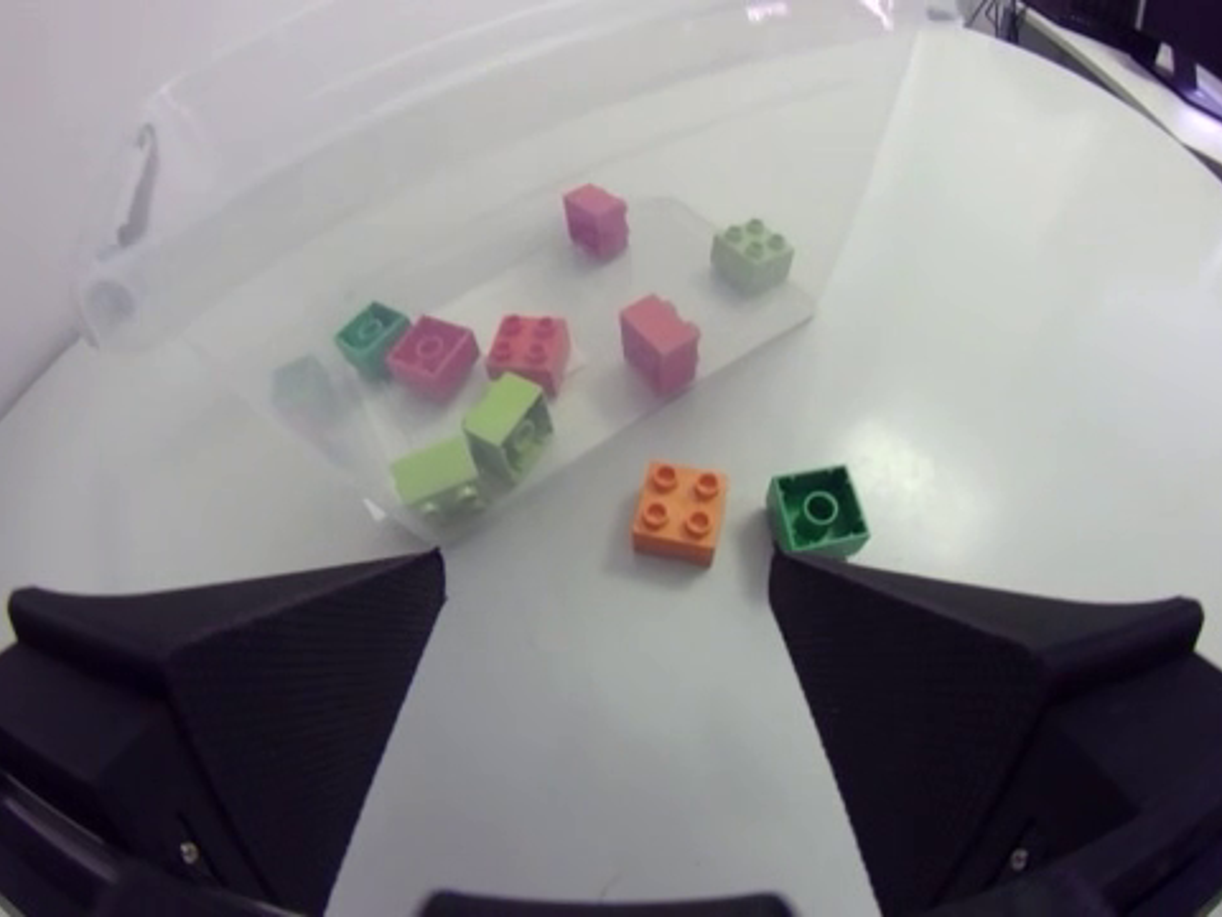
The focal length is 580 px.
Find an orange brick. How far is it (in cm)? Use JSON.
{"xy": [681, 508], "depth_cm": 21.0}
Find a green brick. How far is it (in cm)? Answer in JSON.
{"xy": [818, 513], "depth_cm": 21.0}
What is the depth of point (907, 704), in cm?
5.6
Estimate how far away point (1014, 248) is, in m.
0.307
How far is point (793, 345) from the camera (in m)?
0.273
